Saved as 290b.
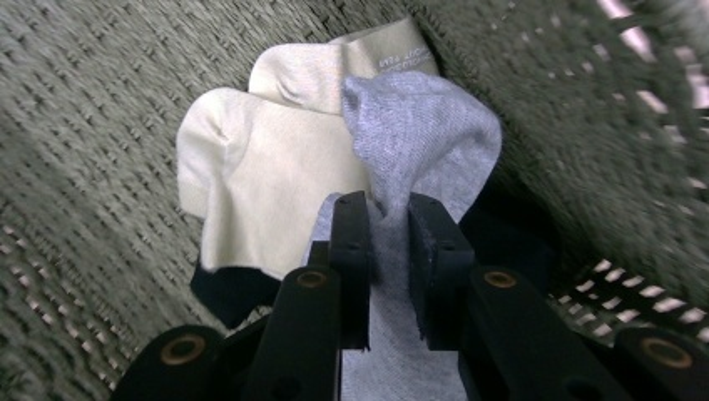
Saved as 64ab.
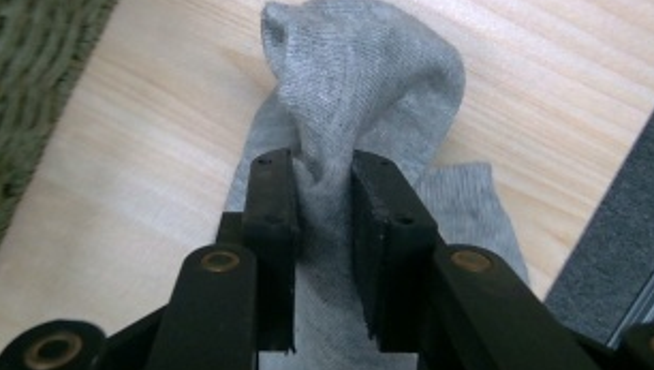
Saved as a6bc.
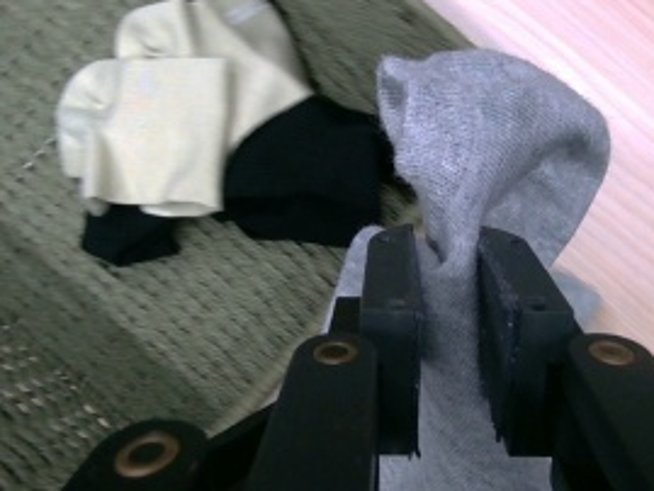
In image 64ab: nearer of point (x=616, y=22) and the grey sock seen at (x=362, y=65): the grey sock seen at (x=362, y=65)
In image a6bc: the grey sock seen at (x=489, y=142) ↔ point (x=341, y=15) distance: 20.1 cm
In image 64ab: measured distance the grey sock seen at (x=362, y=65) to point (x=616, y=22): 12.8 cm
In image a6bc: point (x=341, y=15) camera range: 25.9 cm
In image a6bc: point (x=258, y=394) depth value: 32.0 cm
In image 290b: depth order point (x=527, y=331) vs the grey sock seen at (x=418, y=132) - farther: the grey sock seen at (x=418, y=132)
